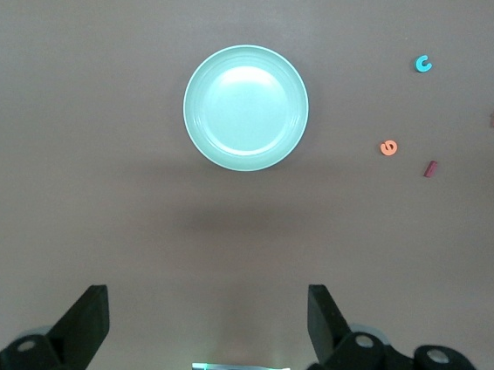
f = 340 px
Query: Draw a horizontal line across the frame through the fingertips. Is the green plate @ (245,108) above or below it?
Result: Above
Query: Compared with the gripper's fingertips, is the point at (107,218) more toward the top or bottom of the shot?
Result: Top
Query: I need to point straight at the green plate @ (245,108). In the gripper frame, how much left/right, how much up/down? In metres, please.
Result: Right: 0.034 m and up: 0.119 m
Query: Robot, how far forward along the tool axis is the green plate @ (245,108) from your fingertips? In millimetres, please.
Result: ~402 mm
